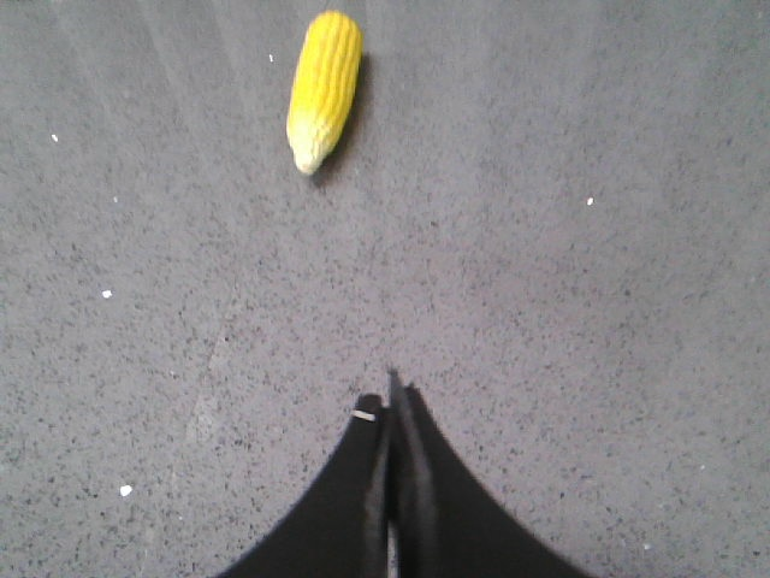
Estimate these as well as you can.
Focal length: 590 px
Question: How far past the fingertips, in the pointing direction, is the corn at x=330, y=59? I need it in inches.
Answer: 15.4

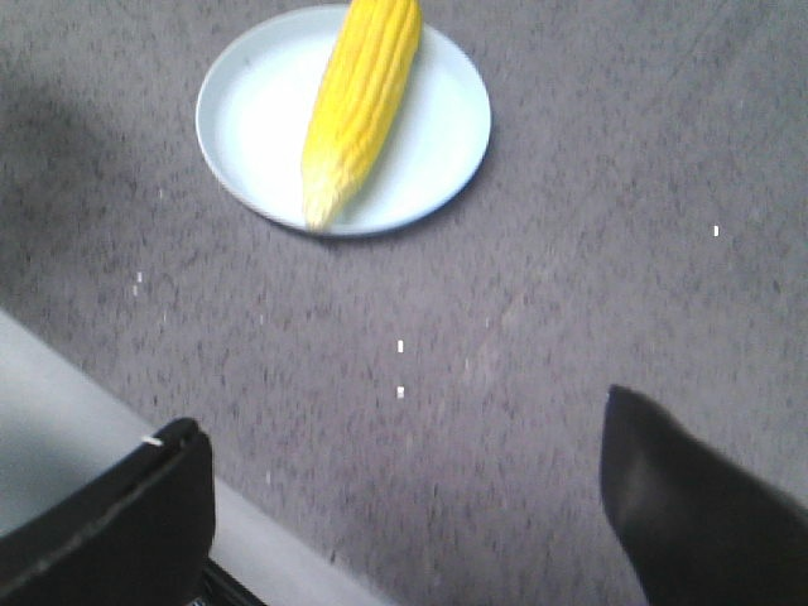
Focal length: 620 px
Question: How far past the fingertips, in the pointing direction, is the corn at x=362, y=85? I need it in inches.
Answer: 11.2

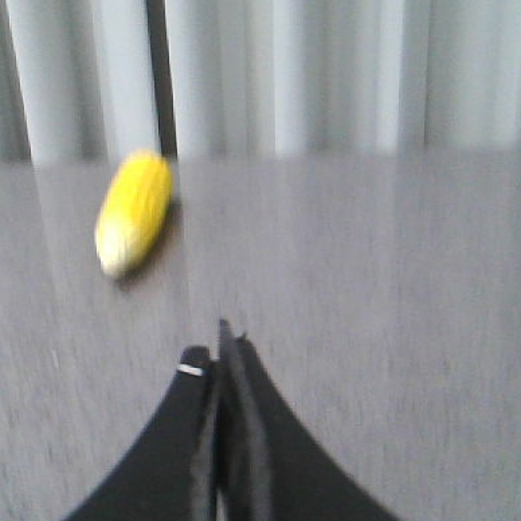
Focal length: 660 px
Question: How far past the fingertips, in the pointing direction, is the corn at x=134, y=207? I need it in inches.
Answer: 14.9

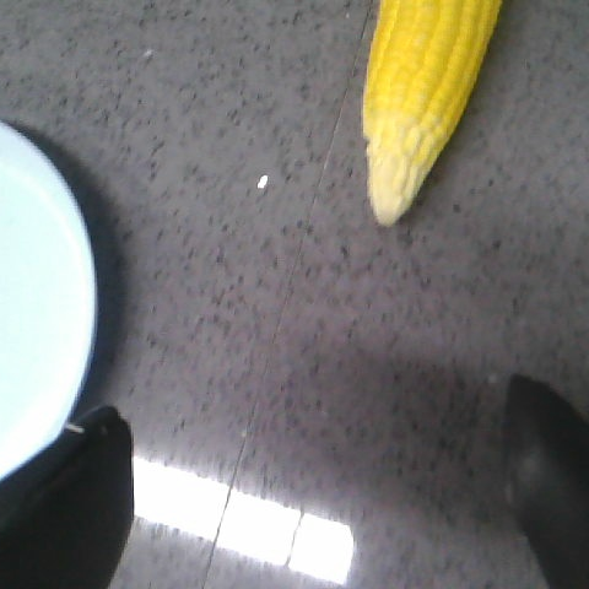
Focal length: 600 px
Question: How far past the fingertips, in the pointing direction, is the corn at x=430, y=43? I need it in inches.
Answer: 5.8

